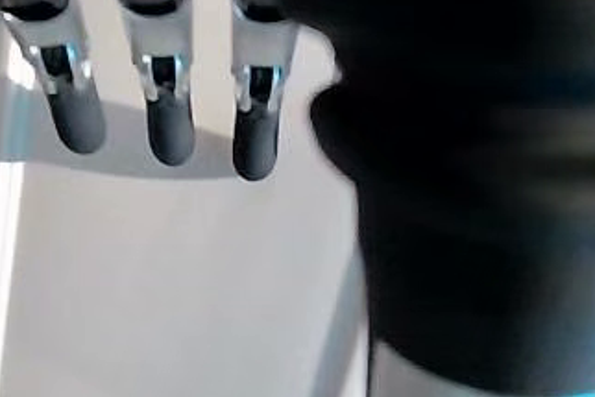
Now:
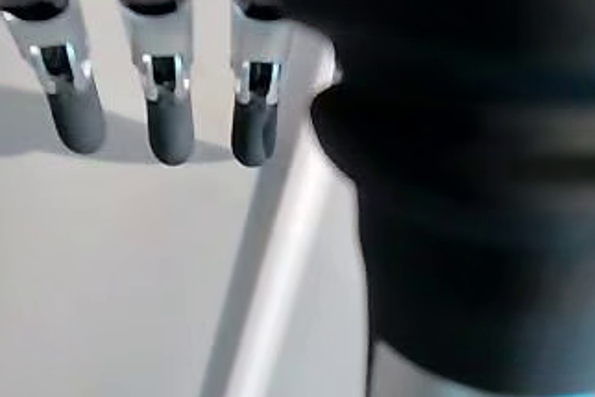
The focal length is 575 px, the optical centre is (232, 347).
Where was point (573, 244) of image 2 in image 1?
on the gripper
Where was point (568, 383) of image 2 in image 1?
on the gripper
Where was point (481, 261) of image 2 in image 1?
on the gripper
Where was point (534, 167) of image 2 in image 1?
on the gripper
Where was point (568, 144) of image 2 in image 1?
on the gripper
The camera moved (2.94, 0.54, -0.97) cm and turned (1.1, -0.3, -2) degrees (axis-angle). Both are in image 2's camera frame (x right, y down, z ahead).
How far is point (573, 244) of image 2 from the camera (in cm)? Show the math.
Same point in image 1: it moves with the camera, so can't triangulate
Depth by eye ≈ 5.1 cm
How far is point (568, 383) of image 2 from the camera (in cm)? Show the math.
Same point in image 1: it moves with the camera, so can't triangulate
Depth by eye ≈ 5.9 cm
